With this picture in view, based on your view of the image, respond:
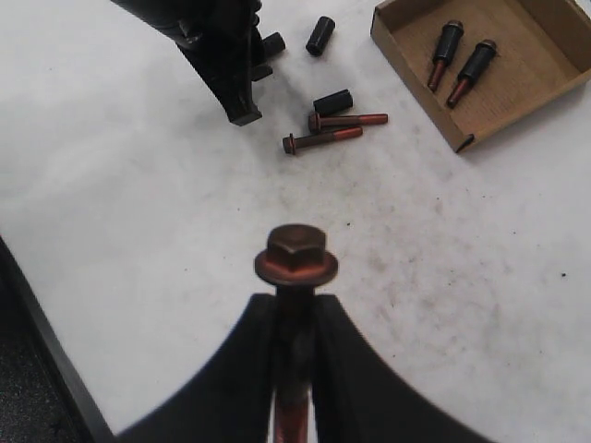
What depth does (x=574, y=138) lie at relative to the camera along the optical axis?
1.353ft

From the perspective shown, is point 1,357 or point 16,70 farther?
point 16,70

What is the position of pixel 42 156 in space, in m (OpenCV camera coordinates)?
(-0.238, -0.042, 0.427)

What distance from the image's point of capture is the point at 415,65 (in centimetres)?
43.6

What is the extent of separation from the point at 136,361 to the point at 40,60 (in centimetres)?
31.0

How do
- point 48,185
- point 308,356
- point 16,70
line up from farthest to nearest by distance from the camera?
point 16,70 → point 48,185 → point 308,356

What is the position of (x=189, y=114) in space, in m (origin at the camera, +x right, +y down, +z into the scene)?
(-0.102, -0.082, 0.433)

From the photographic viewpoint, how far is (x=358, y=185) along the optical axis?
16.04 inches

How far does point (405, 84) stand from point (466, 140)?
3.38 inches

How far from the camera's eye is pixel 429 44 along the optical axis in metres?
0.44

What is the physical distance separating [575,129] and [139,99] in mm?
407

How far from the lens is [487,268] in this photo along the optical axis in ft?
1.26

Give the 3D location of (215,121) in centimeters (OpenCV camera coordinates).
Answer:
(-7.7, -7.6, 43.0)

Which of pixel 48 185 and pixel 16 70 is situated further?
pixel 16 70

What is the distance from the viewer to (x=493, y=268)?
38.3 cm

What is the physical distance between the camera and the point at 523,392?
0.36 m

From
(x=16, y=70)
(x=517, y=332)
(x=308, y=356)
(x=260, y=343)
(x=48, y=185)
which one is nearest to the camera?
(x=260, y=343)

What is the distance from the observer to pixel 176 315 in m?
0.38

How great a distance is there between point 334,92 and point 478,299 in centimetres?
22.5

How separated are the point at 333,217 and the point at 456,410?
0.18m

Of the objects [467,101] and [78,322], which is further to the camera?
[467,101]

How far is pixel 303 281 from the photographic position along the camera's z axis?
99mm

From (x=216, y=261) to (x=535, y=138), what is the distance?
1.007 feet
